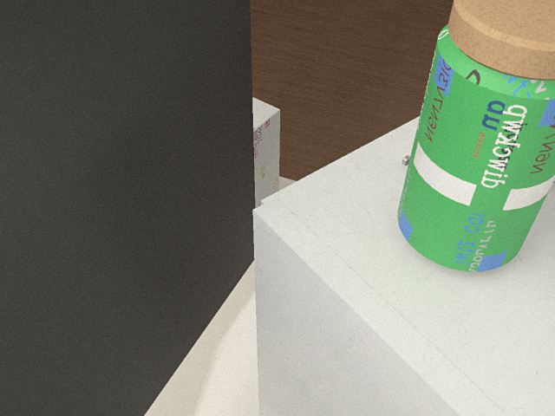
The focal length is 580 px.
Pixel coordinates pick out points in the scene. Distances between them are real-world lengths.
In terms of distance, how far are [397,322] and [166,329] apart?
20.0 centimetres

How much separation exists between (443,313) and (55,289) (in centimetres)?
18.7

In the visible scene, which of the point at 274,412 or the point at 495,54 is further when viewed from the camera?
the point at 274,412

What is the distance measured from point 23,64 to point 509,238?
0.220 metres

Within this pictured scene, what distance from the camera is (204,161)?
376 millimetres

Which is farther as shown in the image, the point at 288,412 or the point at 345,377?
the point at 288,412

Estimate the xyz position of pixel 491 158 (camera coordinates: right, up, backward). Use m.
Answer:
(0.086, 0.020, -0.233)

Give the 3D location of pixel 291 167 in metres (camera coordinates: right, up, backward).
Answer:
(0.055, 0.155, -2.228)

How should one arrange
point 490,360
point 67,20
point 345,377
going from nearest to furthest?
point 67,20 → point 490,360 → point 345,377

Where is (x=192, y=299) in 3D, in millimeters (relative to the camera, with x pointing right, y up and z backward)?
(-64, -69, -438)

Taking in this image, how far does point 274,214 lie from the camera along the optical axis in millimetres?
317

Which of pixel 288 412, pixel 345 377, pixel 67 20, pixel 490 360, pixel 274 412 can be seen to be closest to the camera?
pixel 67 20

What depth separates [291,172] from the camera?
2211 mm

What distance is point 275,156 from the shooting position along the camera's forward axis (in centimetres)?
64.7

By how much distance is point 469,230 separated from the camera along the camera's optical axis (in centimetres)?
26.4

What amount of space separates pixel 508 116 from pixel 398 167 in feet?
0.421

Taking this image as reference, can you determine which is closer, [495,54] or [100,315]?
[495,54]

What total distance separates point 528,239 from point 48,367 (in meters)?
0.260

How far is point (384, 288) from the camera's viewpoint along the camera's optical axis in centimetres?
28.4

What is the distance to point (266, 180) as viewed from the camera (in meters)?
0.657

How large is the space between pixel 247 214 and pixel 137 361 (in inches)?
5.90

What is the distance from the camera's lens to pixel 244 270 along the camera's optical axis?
1.714 feet

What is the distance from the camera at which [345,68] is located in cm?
270.2
